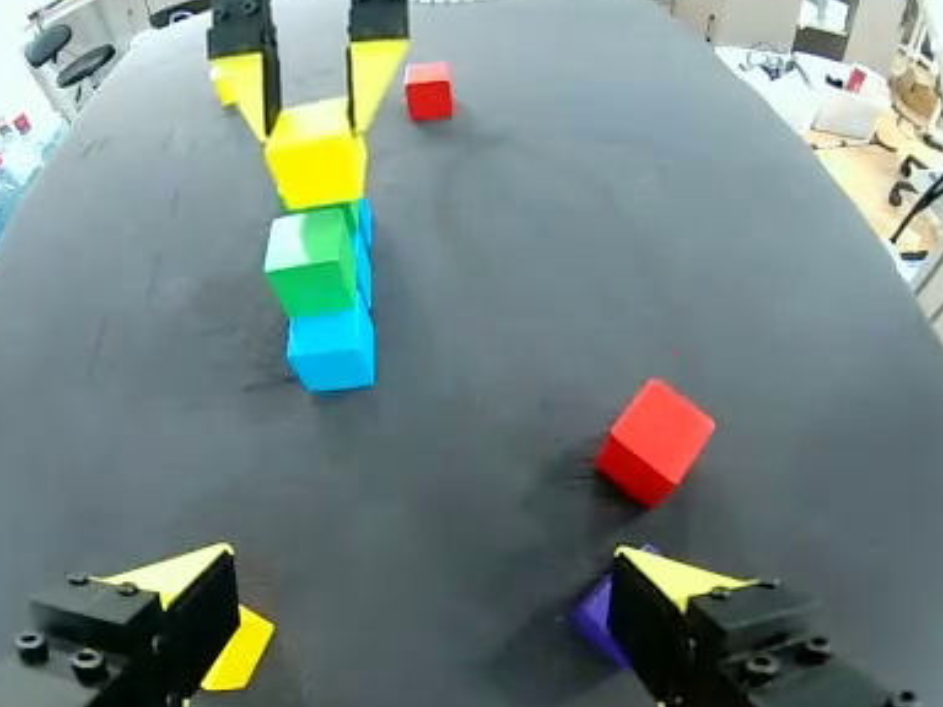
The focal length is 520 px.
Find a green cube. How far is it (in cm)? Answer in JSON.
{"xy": [308, 263], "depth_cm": 18.4}
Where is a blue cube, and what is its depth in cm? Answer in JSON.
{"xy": [330, 344], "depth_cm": 20.0}
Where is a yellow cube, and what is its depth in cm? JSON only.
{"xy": [313, 148], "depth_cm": 17.0}
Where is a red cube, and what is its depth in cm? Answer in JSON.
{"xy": [661, 430], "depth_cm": 16.5}
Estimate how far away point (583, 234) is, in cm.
25.5
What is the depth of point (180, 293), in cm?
27.0
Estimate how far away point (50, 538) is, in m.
0.20
